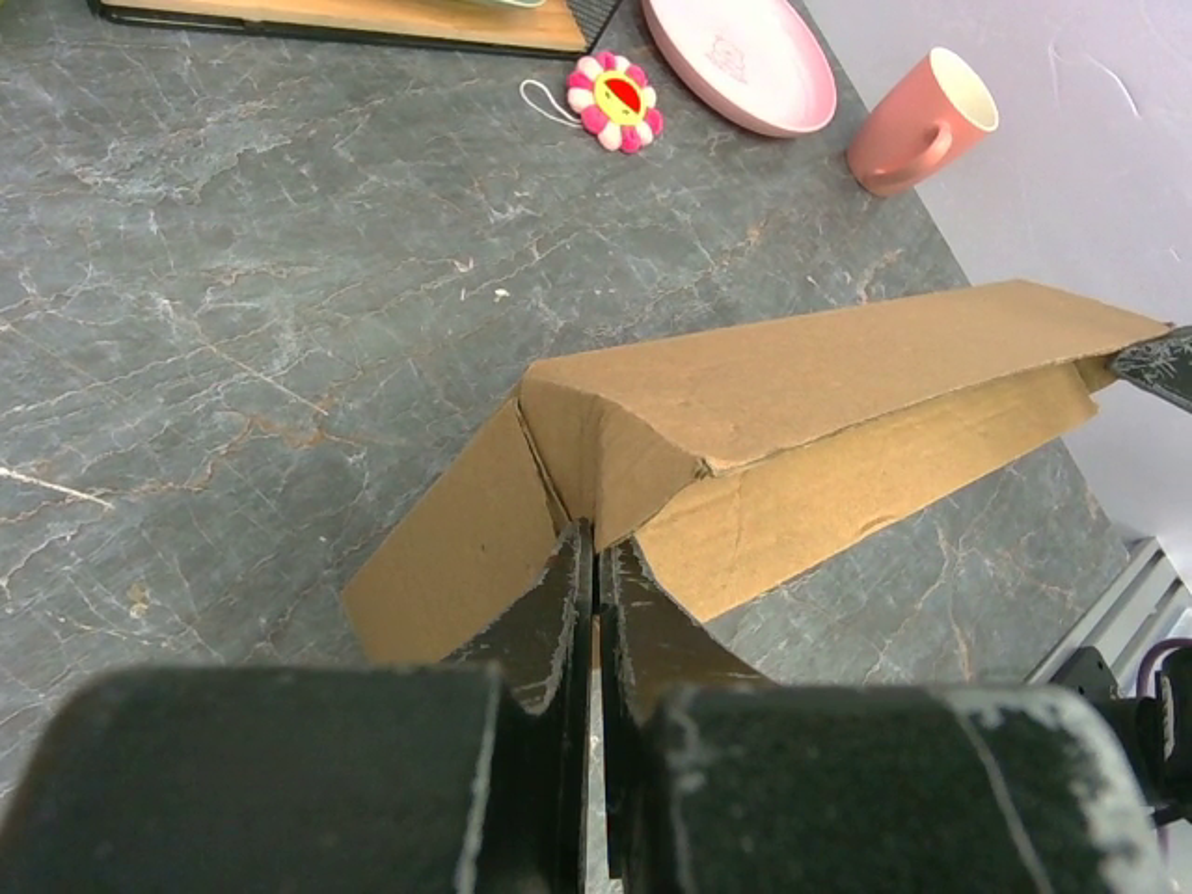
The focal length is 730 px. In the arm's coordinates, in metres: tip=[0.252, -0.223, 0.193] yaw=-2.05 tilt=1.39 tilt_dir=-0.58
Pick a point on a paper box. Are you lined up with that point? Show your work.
Paper box: pixel (751, 447)
Where the gripper would land, going straight down: (598, 540)
Offset right in the picture ≈ 0.011 m
Offset up in the picture ≈ 0.008 m
Picture right, in the arm's axes = (cos(yaw), sin(yaw)) = (cos(-2.05), sin(-2.05)) = (-0.461, -0.887)
Picture up, in the arm's axes = (-sin(yaw), cos(yaw)) = (0.887, -0.461)
Move = offset right · picture right + offset up · picture up = 0.011 · (-0.461, -0.887) + 0.008 · (0.887, -0.461) = (0.002, -0.013) m
Goal = tip + move = (0.252, -0.223) + (0.002, -0.013) = (0.254, -0.236) m
Length of the move = √(0.002² + (-0.013)²) = 0.013 m
Lined up (within 0.02 m)? 0.013 < 0.02, so yes
